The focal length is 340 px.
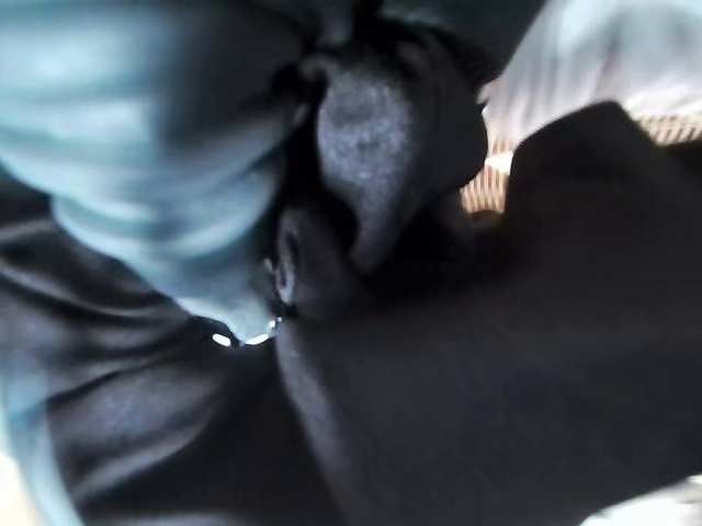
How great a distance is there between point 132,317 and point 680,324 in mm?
122

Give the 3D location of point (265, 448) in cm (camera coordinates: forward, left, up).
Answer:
(7.5, 1.5, -3.7)

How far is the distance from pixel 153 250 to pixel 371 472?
6.1cm

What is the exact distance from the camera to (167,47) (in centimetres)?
4.3

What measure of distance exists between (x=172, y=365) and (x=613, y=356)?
0.099 meters

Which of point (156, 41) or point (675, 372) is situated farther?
point (675, 372)

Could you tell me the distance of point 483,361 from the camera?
77mm

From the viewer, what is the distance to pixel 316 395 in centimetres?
7.4

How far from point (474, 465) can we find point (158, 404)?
2.75 inches

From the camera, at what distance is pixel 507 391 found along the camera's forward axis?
3.01 inches

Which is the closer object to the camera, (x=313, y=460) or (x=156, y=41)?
(x=156, y=41)

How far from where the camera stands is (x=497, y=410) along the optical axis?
0.076 m

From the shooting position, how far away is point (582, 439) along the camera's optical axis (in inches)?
2.82

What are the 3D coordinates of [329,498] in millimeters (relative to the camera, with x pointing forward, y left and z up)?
(70, 1, -44)

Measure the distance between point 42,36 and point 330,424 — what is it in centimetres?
7.5

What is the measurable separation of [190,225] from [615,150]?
0.124 m

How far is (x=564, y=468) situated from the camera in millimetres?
71

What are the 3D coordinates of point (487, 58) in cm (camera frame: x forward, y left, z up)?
(6.7, -3.0, 4.3)

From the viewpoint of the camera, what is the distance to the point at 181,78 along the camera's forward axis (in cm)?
4.6

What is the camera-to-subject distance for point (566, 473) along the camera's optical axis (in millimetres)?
70

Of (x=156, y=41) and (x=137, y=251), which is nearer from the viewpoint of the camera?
(x=156, y=41)
